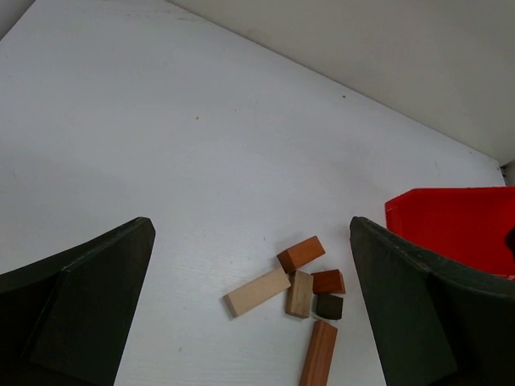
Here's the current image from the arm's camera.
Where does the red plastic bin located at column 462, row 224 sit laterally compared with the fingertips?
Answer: 26.4cm to the right
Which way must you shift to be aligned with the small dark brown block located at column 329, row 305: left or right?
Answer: right
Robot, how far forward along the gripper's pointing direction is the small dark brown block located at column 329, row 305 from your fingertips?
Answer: about 7.9cm
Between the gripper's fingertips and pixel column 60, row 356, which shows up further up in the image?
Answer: the gripper's fingertips
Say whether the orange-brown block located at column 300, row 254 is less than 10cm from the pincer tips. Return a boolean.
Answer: false
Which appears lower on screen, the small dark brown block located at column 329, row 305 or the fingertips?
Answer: the small dark brown block located at column 329, row 305
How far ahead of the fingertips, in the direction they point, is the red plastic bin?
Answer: about 14.7cm
